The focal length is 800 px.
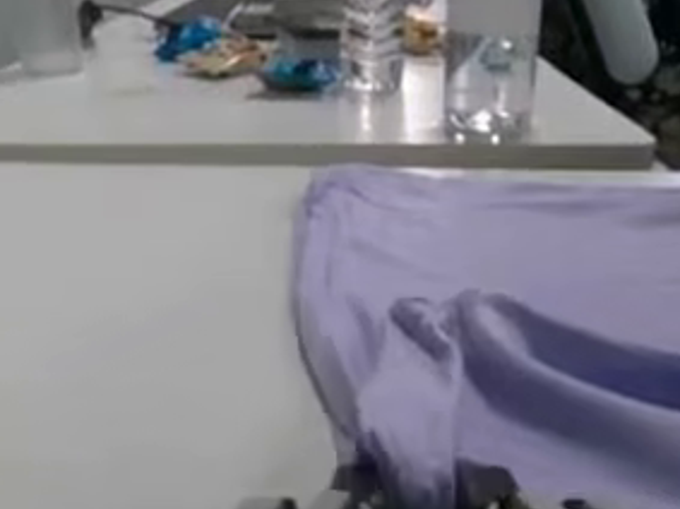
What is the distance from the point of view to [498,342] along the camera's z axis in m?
0.268

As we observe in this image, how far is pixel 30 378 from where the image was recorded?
285 millimetres

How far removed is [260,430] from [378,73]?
0.518 meters

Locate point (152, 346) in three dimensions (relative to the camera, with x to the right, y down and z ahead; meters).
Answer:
(-0.071, 0.035, 0.304)

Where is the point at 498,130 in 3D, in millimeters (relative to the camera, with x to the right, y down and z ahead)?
(118, -91, 586)

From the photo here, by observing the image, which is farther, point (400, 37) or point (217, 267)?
point (400, 37)

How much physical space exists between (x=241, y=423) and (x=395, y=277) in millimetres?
120

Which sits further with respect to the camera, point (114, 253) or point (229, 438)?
point (114, 253)

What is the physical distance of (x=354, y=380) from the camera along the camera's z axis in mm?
267

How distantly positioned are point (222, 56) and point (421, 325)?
0.588m

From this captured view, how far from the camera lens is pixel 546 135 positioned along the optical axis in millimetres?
585

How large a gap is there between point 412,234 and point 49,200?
0.208 m

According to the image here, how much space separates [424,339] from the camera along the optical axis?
27.1cm

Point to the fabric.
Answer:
[412, 414]

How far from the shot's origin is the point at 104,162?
571mm

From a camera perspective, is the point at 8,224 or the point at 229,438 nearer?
the point at 229,438

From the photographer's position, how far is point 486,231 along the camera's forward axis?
40.9 cm

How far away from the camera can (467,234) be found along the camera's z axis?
40.5cm
